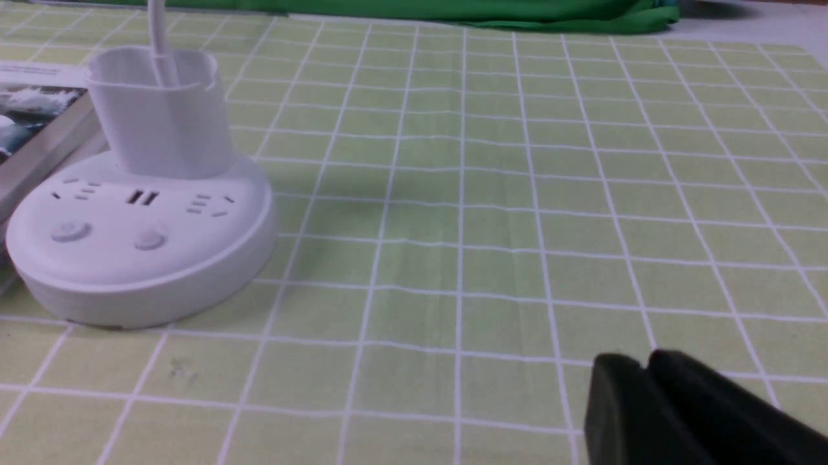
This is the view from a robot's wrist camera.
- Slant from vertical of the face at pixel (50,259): 78°
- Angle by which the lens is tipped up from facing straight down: 50°
